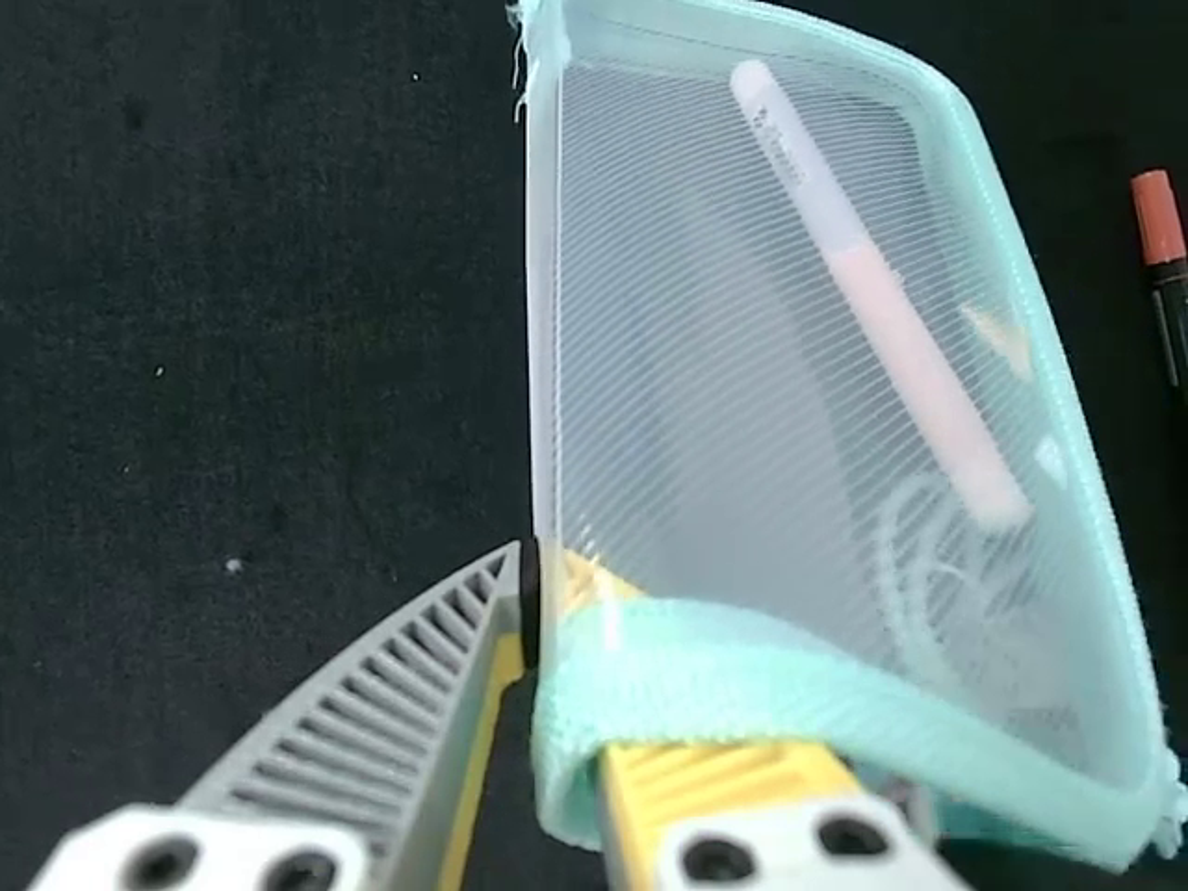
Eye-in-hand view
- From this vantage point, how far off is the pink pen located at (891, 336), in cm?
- 18.0 centimeters
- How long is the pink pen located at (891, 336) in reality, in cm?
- 12.2 centimeters
